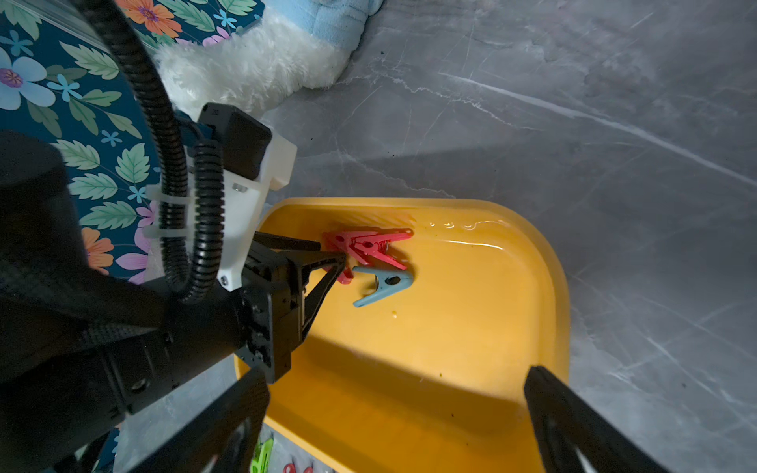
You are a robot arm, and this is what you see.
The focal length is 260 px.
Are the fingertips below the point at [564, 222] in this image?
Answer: Yes.
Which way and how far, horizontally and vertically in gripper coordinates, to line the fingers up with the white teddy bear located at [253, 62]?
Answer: It's 118 mm to the left and 107 mm up.
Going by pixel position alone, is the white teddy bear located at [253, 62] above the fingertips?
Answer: Yes.
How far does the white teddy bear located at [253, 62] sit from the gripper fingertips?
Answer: 253 mm away.
